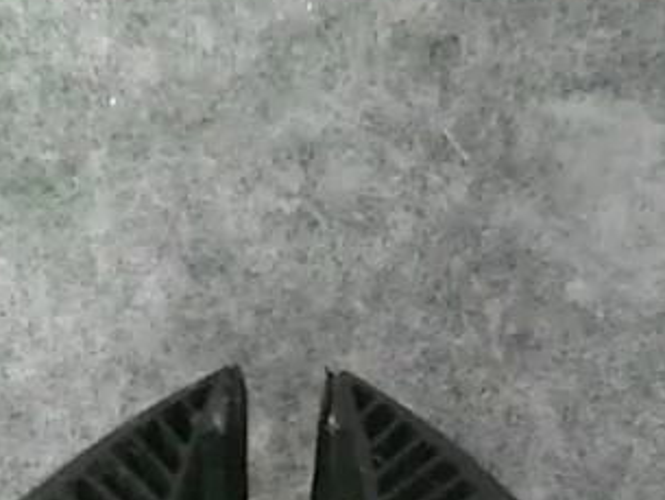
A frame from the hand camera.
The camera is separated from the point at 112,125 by 5.4 in.
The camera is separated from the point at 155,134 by 5.4 in.
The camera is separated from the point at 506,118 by 5.6 in.
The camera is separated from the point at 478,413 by 5.4 in.
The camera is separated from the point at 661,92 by 5.7 in.
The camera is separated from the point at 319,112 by 5.5 in.
